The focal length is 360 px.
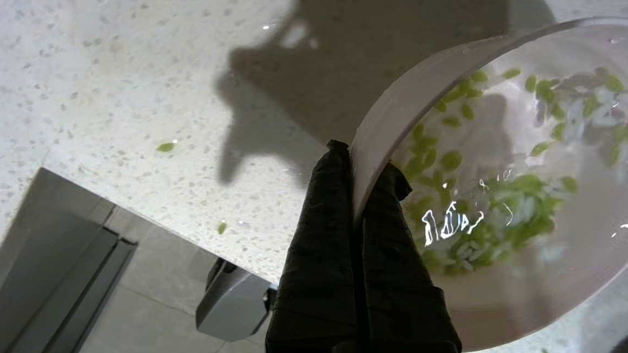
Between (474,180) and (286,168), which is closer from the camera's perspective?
(474,180)

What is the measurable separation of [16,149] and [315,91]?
15.2cm

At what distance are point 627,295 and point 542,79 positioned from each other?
10.64 inches

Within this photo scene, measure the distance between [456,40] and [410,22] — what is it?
2.8 centimetres

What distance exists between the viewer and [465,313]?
17.2 centimetres

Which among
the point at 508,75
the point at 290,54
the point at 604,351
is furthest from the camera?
the point at 604,351

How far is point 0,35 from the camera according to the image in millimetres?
157

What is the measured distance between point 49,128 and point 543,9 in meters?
0.263

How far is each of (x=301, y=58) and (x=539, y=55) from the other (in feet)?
0.340

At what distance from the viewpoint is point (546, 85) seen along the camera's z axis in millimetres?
141

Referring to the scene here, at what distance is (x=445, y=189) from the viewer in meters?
0.162

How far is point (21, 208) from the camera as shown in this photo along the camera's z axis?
191 mm

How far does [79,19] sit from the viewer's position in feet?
0.523

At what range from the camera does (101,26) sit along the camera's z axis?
0.531ft

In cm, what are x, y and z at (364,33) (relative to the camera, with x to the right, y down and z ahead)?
(2.6, -7.2, 18.3)

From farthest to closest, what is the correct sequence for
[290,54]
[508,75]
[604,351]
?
[604,351]
[290,54]
[508,75]

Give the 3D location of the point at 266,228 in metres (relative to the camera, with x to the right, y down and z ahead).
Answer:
(-0.029, 0.032, 0.222)

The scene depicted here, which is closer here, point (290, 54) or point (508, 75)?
point (508, 75)

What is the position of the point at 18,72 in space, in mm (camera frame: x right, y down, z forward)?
(-135, -47, 164)

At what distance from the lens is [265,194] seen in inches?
8.34

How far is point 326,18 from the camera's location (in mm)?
177

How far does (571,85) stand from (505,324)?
111 mm

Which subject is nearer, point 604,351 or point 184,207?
point 184,207
